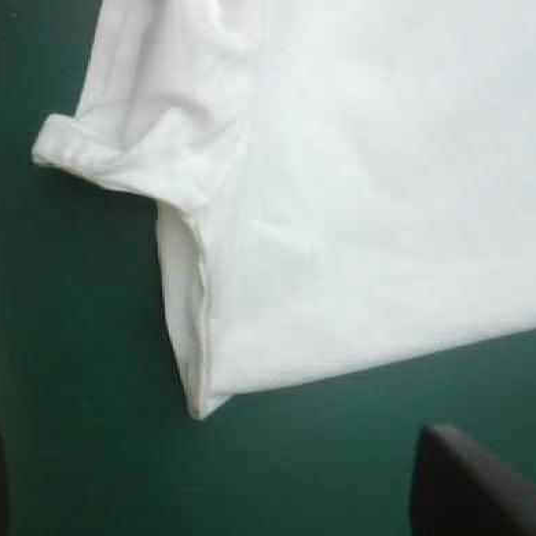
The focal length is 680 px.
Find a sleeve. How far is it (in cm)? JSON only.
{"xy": [154, 127], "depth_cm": 24.8}
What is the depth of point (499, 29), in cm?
25.4
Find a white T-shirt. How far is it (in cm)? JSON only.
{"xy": [386, 179], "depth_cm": 25.5}
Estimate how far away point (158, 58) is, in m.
0.25
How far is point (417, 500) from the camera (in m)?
0.12
